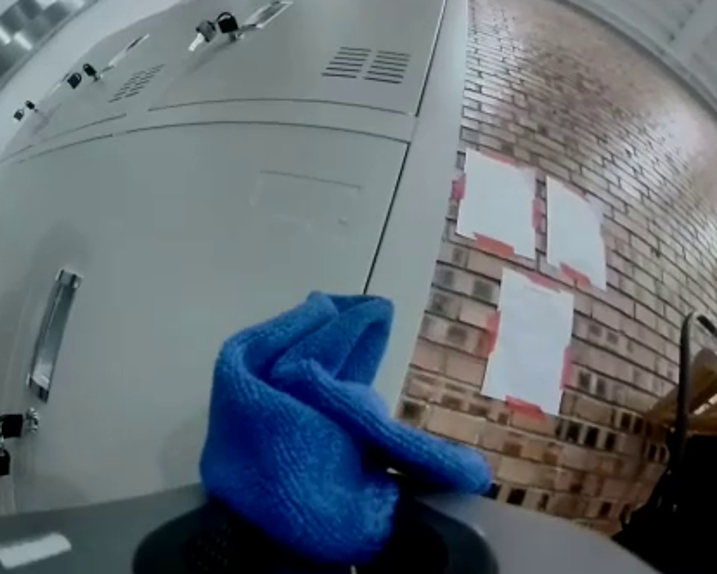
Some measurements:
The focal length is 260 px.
Input: Is point (x=283, y=243) in front of point (x=527, y=196), as seen from the camera?
Output: Yes.
Input: Between point (x=251, y=136) and point (x=494, y=384), what's the distance? A rough figure will do. Reply in plain English.
Output: The actual distance between point (x=251, y=136) and point (x=494, y=384) is close to 63 centimetres.
Input: need distance point (x=527, y=196) to point (x=283, y=243)
A rough figure will do. Reply in plain English.
Output: Measured point to point, point (x=527, y=196) and point (x=283, y=243) are 83 centimetres apart.
Input: Tell me the distance from the viewpoint to point (x=139, y=300). A rough figure will do. Reply in plain English.
Output: From the viewpoint of this photo, point (x=139, y=300) is 13 centimetres away.
Input: How far off is point (x=515, y=318) from whoever took this picture? A rough figure will do. Reply in plain English.
Output: The estimated depth of point (x=515, y=318) from the camera is 60 centimetres.
Input: Give me the depth of point (x=494, y=384). A rough figure will do. Reply in plain English.
Output: Looking through the camera, point (x=494, y=384) is about 55 centimetres away.
Input: I'm trying to tell which is farther from the camera, point (x=175, y=309) or point (x=251, y=136). Reply in plain English.
Output: Of the pair point (x=175, y=309) and point (x=251, y=136), the one farther out is point (x=251, y=136).
